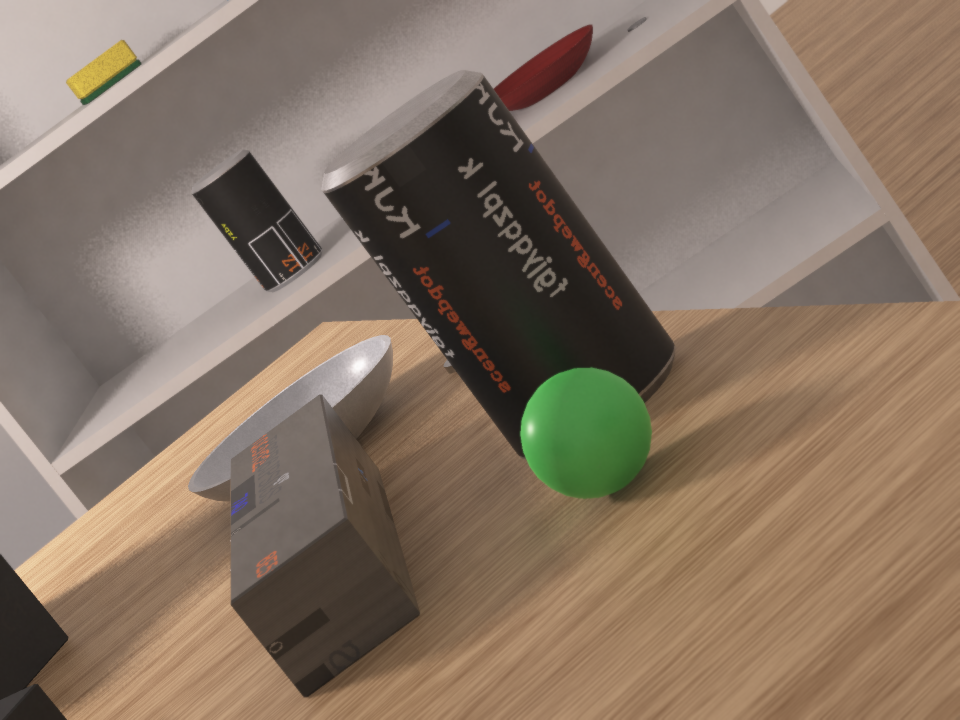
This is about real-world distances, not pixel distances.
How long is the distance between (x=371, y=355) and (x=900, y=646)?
0.546 metres

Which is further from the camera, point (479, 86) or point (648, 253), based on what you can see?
point (648, 253)

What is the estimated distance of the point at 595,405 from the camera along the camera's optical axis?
646 millimetres

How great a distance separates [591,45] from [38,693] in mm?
1402

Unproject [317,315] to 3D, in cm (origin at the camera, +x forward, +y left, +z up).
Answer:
(221.1, 16.5, 4.5)

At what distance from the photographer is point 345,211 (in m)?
0.717

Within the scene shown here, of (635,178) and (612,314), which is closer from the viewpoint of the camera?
(612,314)

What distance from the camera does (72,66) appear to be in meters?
2.146

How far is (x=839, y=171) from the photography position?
6.937 feet

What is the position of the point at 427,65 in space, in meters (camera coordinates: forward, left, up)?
(2.144, 0.052, 0.290)

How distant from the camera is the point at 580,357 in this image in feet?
2.341

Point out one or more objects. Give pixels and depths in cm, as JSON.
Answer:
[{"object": "box", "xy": [315, 548], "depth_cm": 67.5}]

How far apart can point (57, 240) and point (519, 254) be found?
155.2cm

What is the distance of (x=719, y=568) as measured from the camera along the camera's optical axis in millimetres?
561

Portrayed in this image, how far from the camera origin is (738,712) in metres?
0.483

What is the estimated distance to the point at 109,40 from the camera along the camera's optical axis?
2.139m

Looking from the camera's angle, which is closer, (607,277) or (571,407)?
(571,407)

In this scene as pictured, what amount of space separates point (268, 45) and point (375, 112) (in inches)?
4.86
